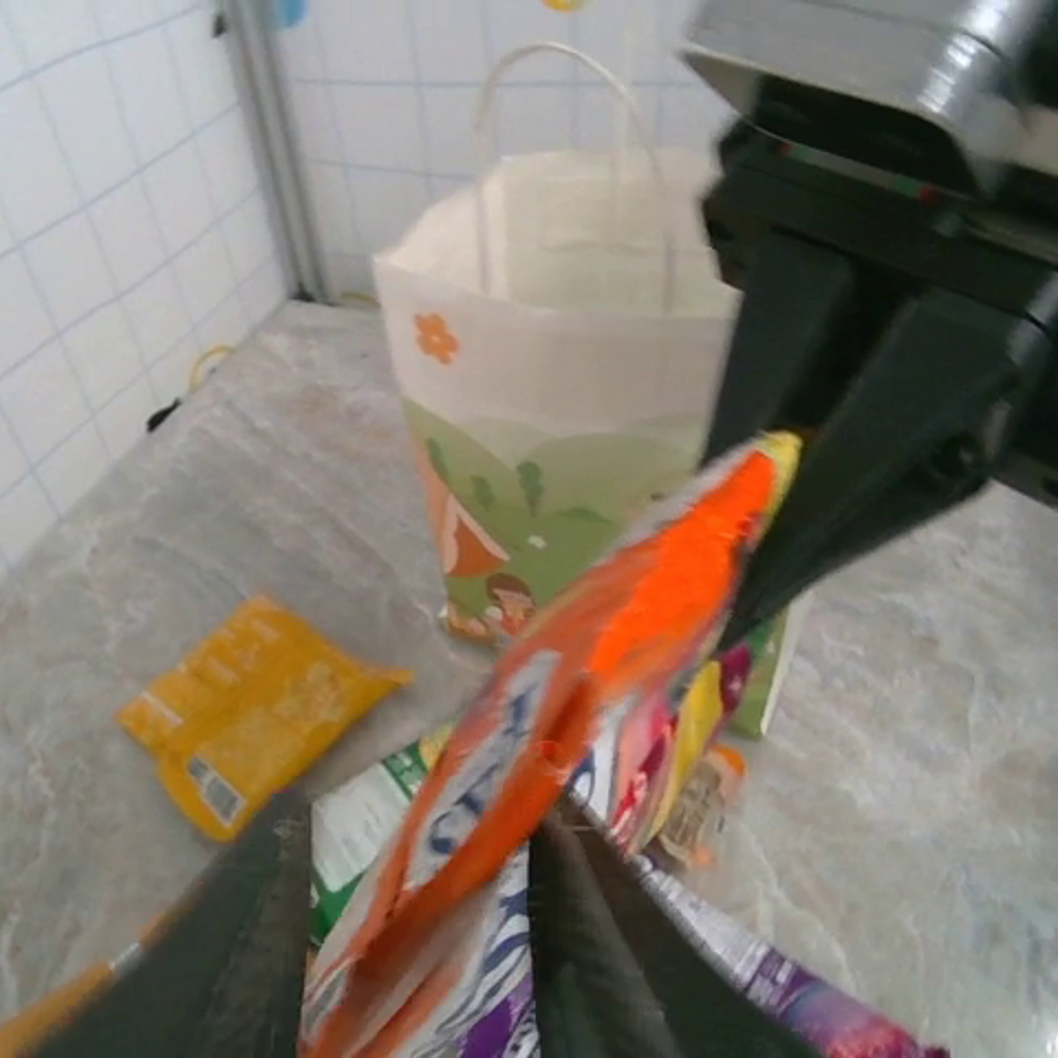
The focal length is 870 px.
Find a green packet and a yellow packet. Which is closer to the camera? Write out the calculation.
Green packet: at (360, 814), depth ≈ 45.6 cm
Yellow packet: at (232, 726), depth ≈ 50.4 cm
Compare the depths: 45.6 < 50.4
Closer: green packet
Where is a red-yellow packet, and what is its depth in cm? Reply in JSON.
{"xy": [629, 633], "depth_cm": 10.1}
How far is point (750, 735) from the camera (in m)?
0.48
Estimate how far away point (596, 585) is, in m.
0.11
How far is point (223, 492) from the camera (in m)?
0.69
